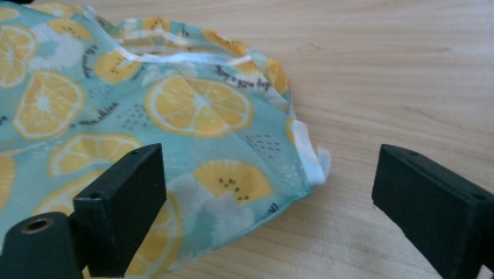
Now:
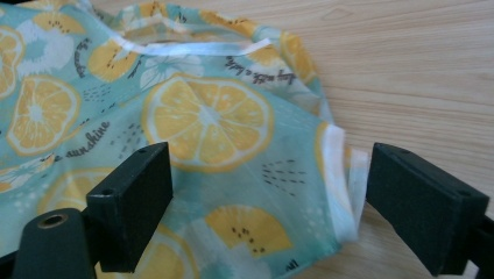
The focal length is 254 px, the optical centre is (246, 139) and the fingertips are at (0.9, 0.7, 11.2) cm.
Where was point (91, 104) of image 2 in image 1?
[96, 100]
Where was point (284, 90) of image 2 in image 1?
[262, 94]
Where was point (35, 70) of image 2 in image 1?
[46, 66]
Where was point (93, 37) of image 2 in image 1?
[100, 46]
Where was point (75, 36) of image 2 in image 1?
[84, 42]
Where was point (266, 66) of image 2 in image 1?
[248, 75]
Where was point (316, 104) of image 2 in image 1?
[286, 108]
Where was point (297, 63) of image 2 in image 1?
[276, 81]
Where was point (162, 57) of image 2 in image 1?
[162, 63]
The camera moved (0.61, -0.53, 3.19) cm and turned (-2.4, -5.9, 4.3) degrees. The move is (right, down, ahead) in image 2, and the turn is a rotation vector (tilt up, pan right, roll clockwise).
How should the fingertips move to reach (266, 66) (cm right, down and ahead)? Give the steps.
Same point in image 1: (248, 75)
Lens distortion: small
With the camera's turn undone = (248, 75) rotated by (2.4, 5.9, -4.3) degrees = (269, 62)
Parallax in y = 62 - 66 = -4 px, too small to triangulate
Depth ≈ 15.4 cm
Right of the camera = (x - centre x) · depth / focal length = (266 - 246) · 15.4 / 254 = 1.2 cm
Down from the camera = (y - centre y) · depth / focal length = (66 - 139) · 15.4 / 254 = -4.4 cm
From the fingertips = (right, down, depth) - fingertips = (1.2, -4.4, 15.4) - (0.9, 0.7, 11.2) = (0.3, -5.1, 4.2) cm
Would the fingertips close on that exact spot? no
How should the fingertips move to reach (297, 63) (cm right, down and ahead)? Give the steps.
Same point in image 1: (276, 81)
Lens distortion: small
With the camera's turn undone = (276, 81) rotated by (2.4, 5.9, -4.3) degrees = (298, 65)
Parallax in y = 65 - 63 = 2 px, too small to triangulate
Depth ≈ 16.1 cm
Right of the camera = (x - centre x) · depth / focal length = (297 - 246) · 16.1 / 254 = 3.2 cm
Down from the camera = (y - centre y) · depth / focal length = (63 - 139) · 16.1 / 254 = -4.8 cm
From the fingertips = (right, down, depth) - fingertips = (3.2, -4.8, 16.1) - (0.9, 0.7, 11.2) = (2.3, -5.5, 4.9) cm
Would the fingertips close on that exact spot? no
